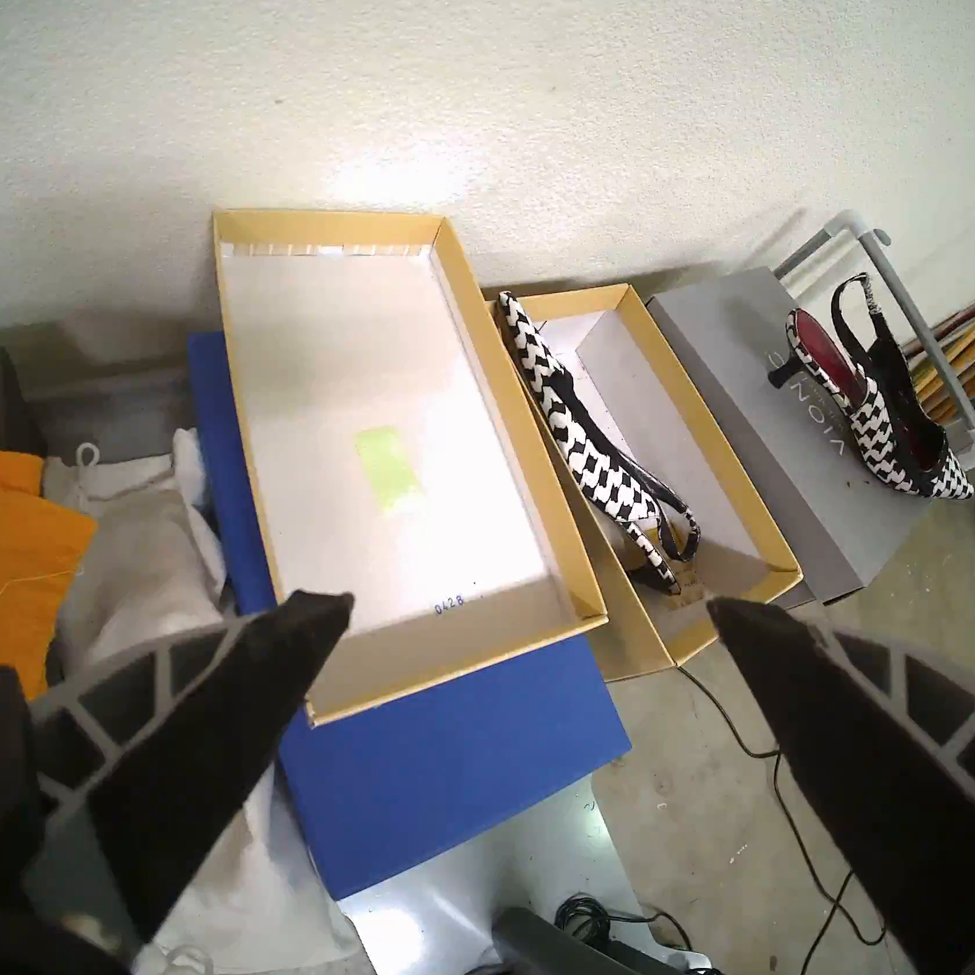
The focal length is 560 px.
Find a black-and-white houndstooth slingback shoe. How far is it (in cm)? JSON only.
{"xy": [628, 495], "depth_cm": 38.9}
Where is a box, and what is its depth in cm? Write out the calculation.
Position in the image: (401, 475)
Endpoints: (249, 472), (524, 397)
Apparent size = sqrt((524 - 249)**2 + (472 - 397)**2) = 285 px
Actual size ~ 15.7 cm
Depth = focal length * actual size / apparent size = 560 * 15.7 / 285 = 30.8 cm
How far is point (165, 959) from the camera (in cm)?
20.0
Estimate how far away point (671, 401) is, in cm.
45.9
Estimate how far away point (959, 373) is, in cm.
150.1
